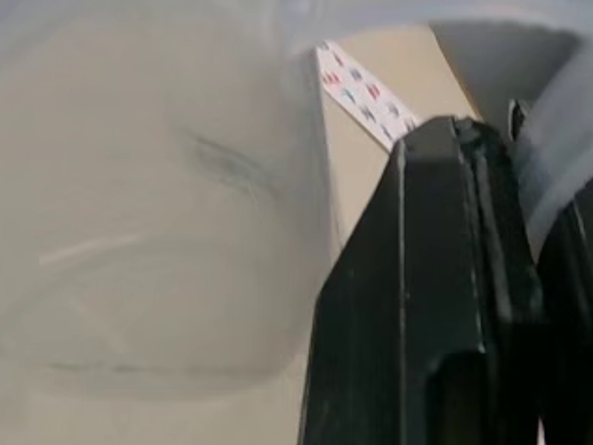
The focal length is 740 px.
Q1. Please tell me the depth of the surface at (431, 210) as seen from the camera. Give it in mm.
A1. The depth is 66 mm.

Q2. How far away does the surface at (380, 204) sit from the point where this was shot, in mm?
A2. Somewhere near 68 mm.

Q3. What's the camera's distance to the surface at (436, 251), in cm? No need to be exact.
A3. Around 6 cm.

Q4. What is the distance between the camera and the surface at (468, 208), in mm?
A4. That's 66 mm.

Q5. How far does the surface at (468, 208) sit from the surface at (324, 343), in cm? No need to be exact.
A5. About 2 cm.

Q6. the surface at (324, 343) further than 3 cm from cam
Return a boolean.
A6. true

